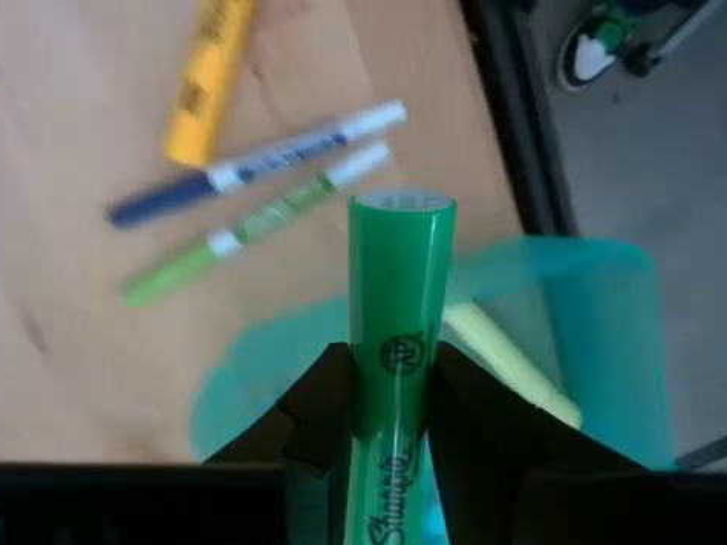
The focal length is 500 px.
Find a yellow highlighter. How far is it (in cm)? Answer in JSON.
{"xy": [211, 66], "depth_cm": 19.5}
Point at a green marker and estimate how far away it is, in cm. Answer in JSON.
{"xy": [228, 239], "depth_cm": 22.0}
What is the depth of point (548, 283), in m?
0.254
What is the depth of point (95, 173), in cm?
21.2
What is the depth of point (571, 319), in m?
0.246
